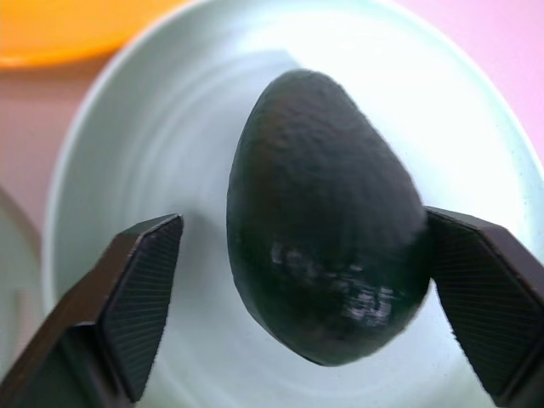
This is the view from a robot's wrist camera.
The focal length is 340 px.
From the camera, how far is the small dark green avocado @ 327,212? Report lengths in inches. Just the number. 2.9
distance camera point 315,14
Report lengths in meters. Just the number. 0.136
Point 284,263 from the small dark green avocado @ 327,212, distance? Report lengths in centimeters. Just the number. 1.5
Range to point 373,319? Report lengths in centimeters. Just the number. 7.3
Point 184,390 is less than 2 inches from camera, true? no
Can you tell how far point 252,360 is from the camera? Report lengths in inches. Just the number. 4.4
